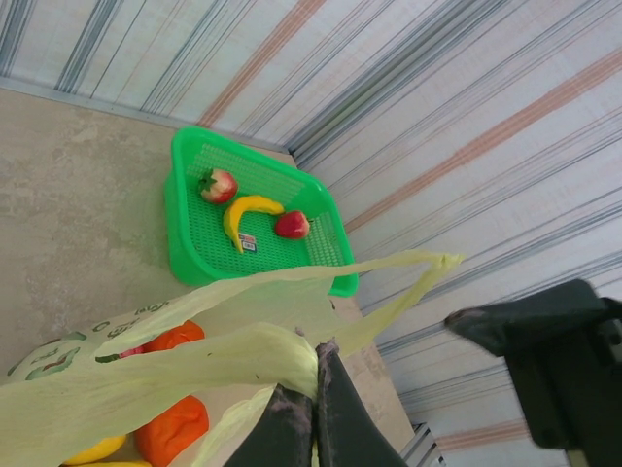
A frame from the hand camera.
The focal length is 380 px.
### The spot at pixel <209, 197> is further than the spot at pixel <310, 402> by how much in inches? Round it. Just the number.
22

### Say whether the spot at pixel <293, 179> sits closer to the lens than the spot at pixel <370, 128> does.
Yep

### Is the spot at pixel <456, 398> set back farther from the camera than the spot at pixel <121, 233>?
Yep

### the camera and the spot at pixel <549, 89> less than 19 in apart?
Nope

